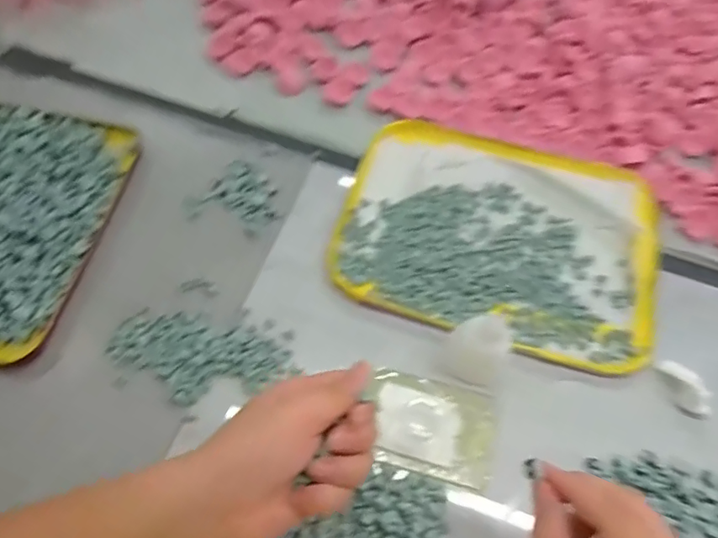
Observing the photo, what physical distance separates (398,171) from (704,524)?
365 mm

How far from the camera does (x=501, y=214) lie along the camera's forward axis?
48.5cm

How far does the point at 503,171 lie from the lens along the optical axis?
0.504m

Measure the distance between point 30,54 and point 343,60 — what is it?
33.3 cm

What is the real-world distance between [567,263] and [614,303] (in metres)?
0.051

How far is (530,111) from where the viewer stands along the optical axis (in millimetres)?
543

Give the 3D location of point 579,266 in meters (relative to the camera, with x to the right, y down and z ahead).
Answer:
(0.196, -0.003, 0.467)

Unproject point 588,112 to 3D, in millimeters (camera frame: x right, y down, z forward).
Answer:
(238, -163, 545)

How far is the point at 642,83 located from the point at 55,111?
1.978ft

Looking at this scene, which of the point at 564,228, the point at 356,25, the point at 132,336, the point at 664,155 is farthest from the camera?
the point at 356,25

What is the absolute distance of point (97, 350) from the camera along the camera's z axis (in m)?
0.412

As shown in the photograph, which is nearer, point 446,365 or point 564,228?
point 446,365

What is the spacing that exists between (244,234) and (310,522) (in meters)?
0.241

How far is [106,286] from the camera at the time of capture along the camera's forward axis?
42.6cm

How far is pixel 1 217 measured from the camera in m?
0.435

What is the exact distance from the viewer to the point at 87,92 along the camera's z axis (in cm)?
53.8

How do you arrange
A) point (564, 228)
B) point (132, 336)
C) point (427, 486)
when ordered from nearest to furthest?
1. point (427, 486)
2. point (132, 336)
3. point (564, 228)

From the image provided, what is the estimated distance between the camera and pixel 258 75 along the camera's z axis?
552 millimetres

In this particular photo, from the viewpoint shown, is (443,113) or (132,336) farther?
(443,113)

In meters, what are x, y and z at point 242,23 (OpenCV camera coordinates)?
(-0.129, -0.272, 0.580)

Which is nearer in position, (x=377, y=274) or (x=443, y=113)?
(x=377, y=274)

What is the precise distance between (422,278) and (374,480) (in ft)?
0.543

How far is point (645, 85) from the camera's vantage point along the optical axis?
1.856 feet
